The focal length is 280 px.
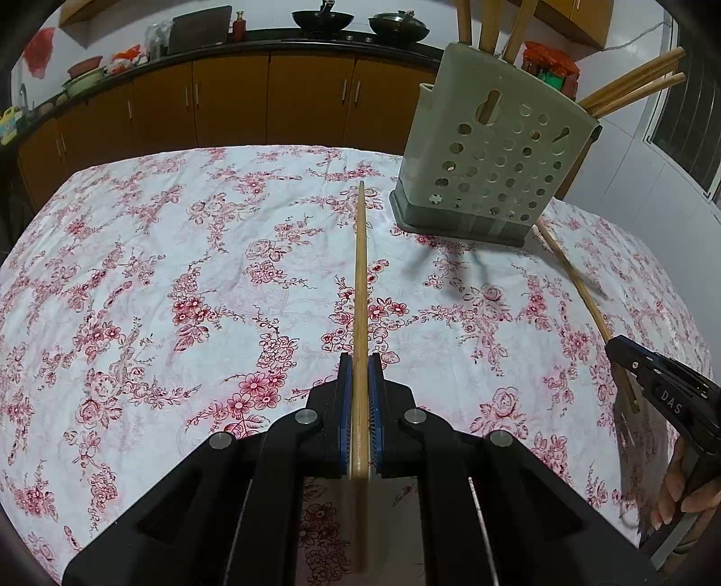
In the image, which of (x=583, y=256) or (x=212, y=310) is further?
(x=583, y=256)

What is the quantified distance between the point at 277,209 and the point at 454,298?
14.5cm

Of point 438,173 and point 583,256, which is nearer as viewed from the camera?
point 438,173

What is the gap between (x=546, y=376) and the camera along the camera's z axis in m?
0.144

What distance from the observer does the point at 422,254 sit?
19.5 centimetres

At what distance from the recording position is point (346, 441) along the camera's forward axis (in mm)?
68

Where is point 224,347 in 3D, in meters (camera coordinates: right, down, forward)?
(-0.068, 0.028, 0.126)

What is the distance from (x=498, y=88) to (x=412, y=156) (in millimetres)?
84

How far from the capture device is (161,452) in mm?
86

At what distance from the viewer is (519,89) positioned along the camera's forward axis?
4.50 inches

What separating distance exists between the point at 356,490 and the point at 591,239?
43.6 centimetres

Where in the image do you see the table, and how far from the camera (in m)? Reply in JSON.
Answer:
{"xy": [135, 271], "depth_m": 0.143}

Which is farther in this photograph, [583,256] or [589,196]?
[589,196]

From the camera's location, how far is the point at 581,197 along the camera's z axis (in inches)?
52.71

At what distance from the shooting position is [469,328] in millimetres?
159

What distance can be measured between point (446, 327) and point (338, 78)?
1.278m

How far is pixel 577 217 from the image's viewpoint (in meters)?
0.339

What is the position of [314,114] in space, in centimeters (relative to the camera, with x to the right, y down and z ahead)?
(-21.1, -83.5, 109.9)

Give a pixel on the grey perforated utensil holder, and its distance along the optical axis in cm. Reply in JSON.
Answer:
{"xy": [486, 149], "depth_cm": 15.5}
